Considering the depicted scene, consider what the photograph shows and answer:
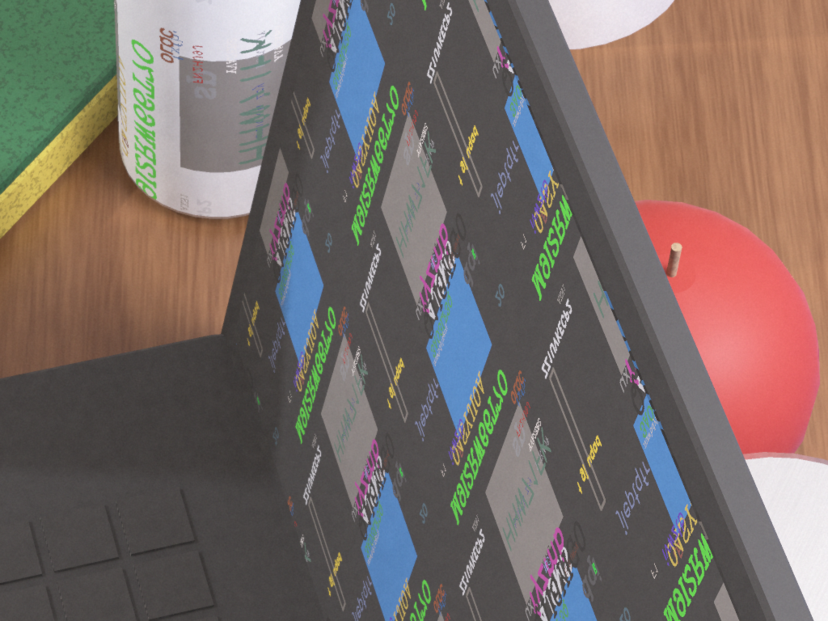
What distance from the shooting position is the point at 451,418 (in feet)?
2.038

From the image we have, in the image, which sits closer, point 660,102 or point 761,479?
point 761,479

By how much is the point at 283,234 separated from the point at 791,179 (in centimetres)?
18.0

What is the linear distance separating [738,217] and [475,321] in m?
0.240

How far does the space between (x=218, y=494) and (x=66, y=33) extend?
0.483ft

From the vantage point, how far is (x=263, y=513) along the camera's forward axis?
2.454 feet

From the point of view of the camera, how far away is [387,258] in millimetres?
648

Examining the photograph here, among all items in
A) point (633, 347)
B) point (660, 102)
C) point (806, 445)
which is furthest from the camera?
point (660, 102)

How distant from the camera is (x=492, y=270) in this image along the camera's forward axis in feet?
1.933

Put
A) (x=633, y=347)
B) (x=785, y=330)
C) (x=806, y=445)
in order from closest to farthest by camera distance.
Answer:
(x=633, y=347)
(x=785, y=330)
(x=806, y=445)

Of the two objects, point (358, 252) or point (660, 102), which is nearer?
point (358, 252)

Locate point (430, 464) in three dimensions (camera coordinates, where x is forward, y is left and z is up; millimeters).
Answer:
(637, -3, -32)

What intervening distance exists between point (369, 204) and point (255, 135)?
0.137 metres

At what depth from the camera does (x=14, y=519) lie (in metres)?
0.743

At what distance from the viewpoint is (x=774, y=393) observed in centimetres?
71.9

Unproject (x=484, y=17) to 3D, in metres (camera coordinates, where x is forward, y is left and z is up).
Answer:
(0.578, -0.014, 0.056)

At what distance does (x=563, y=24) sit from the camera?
0.851m

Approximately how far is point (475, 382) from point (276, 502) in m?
0.155

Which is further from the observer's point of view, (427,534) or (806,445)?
(806,445)

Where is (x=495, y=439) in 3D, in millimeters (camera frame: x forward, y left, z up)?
(598, -16, -25)

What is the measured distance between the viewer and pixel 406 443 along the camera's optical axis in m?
0.650

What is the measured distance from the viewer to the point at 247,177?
80.0 cm

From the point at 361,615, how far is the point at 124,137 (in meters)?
0.176
